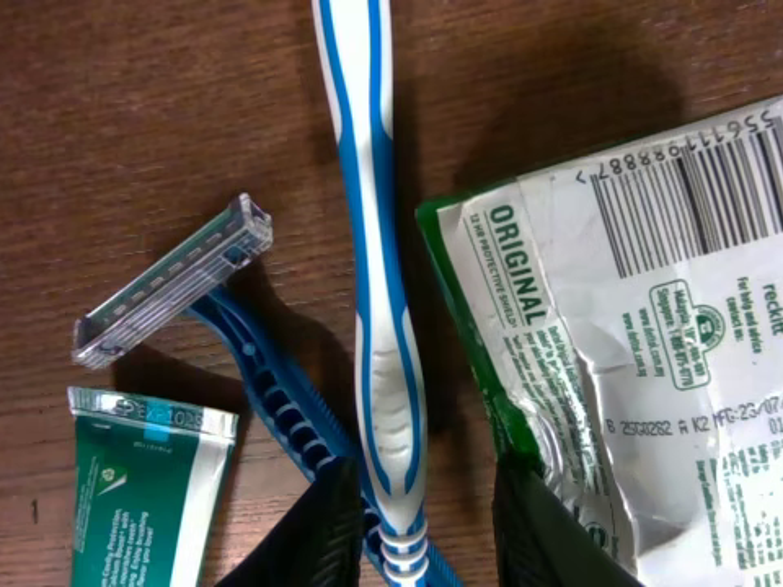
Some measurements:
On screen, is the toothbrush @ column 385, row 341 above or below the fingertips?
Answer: The toothbrush @ column 385, row 341 appears above the fingertips in the photo.
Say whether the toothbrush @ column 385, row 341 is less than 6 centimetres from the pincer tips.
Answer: yes
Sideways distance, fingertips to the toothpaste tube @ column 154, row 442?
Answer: Around 58 millimetres to the left.
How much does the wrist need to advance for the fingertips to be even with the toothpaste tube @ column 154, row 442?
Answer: 15 millimetres.
